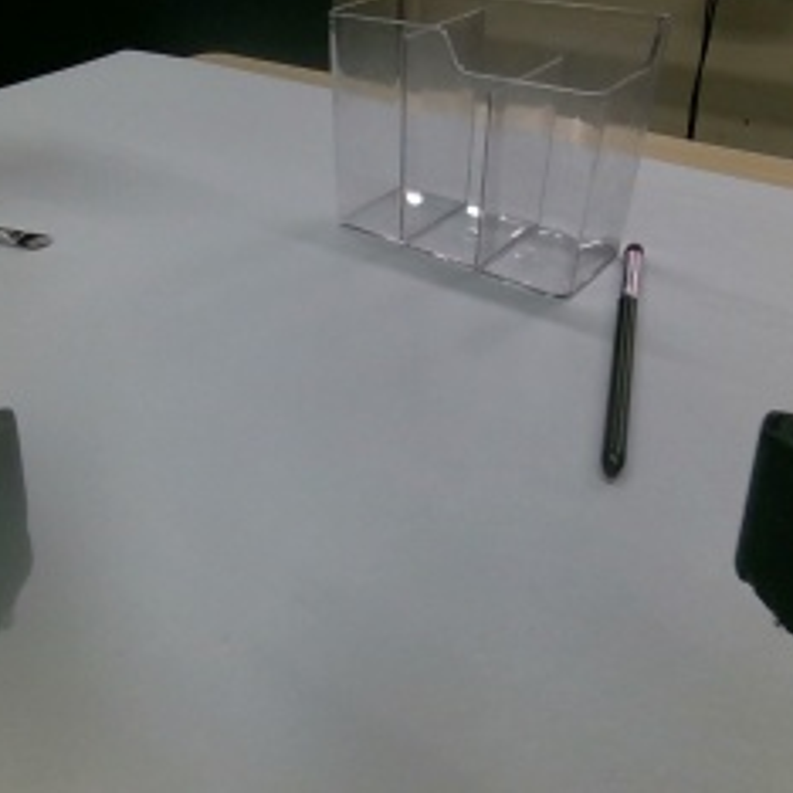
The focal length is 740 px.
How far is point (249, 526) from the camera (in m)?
0.22
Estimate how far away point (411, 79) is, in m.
0.30
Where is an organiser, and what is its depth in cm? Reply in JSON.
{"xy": [493, 86], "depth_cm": 27.7}
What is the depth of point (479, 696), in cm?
17.6
